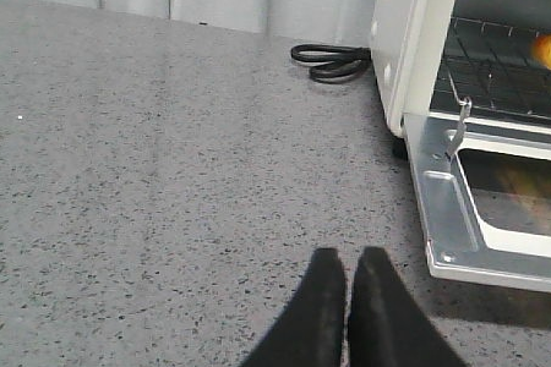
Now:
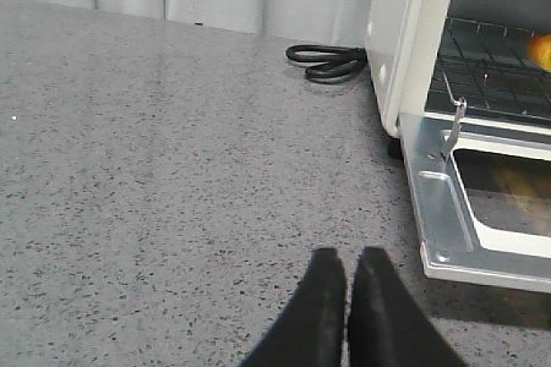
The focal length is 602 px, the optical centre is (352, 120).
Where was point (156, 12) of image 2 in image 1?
[160, 12]
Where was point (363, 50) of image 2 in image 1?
[367, 50]
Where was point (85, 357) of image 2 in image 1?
[91, 356]
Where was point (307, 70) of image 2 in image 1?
[312, 69]
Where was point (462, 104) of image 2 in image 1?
[467, 104]
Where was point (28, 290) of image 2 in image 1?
[35, 289]
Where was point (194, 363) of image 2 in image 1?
[200, 362]
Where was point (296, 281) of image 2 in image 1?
[300, 281]
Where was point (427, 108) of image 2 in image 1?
[432, 108]
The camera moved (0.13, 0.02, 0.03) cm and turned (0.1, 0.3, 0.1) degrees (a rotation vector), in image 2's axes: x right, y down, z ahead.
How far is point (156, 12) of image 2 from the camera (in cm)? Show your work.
Match in image 1: (160, 12)
Lens distortion: small
Corrected for the turn = (160, 12) rotated by (-0.1, -0.3, -0.1) degrees = (156, 13)
Disparity in y = 13 - 12 = 1 px, too small to triangulate
Depth by eye: about 65.5 cm
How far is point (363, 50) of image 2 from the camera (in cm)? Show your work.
Match in image 1: (367, 50)
Lens distortion: small
Corrected for the turn = (367, 50) rotated by (-0.1, -0.3, -0.1) degrees = (364, 51)
Disparity in x = 364 - 363 = 1 px, too small to triangulate
Depth by eye: about 62.1 cm
